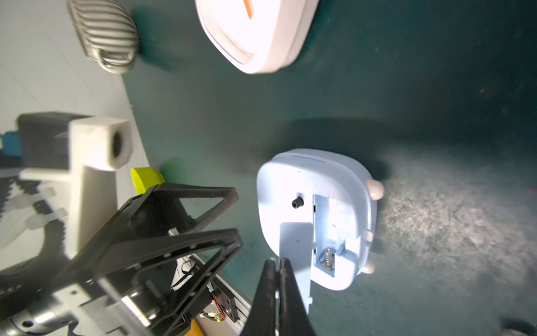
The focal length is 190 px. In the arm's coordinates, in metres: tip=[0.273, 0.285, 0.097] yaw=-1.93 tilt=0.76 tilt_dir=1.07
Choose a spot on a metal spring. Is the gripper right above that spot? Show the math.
Metal spring: at (329, 259)
Going straight down, the gripper lands at: (324, 223)
Gap right in the image ≈ 0.006 m
Gap up in the image ≈ -0.027 m
Image right, in the arm's axes = (cos(yaw), sin(yaw)) = (cos(-1.93), sin(-1.93)) = (-0.352, -0.936)
Image up, in the arm's axes = (-sin(yaw), cos(yaw)) = (0.936, -0.352)
Move = gap right · image right + gap up · image up = 0.006 · (-0.352, -0.936) + (-0.027) · (0.936, -0.352) = (-0.027, 0.004) m
New position = tip + move = (0.273, 0.285) + (-0.027, 0.004) = (0.246, 0.289) m
Distance to move = √((-0.027)² + 0.004²) = 0.027 m
Lined up (within 0.02 m)? 0.027 ≥ 0.02, so no
